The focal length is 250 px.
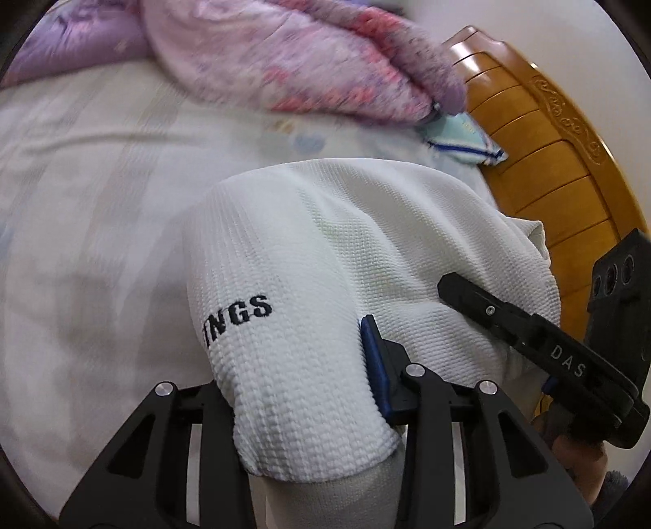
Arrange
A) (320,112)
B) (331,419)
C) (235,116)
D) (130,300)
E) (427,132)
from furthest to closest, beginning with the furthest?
(427,132)
(320,112)
(235,116)
(130,300)
(331,419)

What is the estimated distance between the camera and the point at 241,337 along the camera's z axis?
0.071 meters

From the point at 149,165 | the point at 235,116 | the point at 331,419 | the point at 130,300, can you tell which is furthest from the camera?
the point at 235,116

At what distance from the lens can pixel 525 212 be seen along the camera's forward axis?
2.219 feet

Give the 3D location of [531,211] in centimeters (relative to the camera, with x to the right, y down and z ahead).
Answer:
(74.2, -18.0, 65.4)

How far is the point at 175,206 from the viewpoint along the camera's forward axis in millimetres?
261

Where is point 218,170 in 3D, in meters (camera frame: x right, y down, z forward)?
(-0.148, -0.126, 0.307)

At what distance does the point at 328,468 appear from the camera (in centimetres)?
4.9

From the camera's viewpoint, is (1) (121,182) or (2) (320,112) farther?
(2) (320,112)

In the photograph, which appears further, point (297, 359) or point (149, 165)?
point (149, 165)

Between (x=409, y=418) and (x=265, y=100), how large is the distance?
50.0cm

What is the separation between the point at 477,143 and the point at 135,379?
3.562ft

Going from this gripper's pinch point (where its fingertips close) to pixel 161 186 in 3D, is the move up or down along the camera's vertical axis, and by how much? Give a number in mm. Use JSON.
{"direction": "up", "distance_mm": 131}

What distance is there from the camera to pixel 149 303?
212mm

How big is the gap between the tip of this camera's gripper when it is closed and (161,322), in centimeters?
19.1

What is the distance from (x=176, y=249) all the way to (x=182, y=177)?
10.3 centimetres

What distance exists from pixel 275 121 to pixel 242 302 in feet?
1.387

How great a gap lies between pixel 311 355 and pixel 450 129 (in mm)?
909

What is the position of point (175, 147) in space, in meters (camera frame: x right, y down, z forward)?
(-0.216, -0.163, 0.283)

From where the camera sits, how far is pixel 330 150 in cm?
43.8

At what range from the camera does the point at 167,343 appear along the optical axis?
0.682 feet

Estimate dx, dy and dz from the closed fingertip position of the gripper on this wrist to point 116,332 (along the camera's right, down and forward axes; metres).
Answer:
(-0.215, 0.038, 0.051)

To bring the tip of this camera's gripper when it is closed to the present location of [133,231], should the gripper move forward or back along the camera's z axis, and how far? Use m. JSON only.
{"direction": "forward", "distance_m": 0.094}

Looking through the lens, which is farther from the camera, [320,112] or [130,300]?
[320,112]

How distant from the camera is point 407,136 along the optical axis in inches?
25.12

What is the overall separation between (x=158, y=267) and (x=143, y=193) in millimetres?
103

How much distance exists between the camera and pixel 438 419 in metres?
0.053
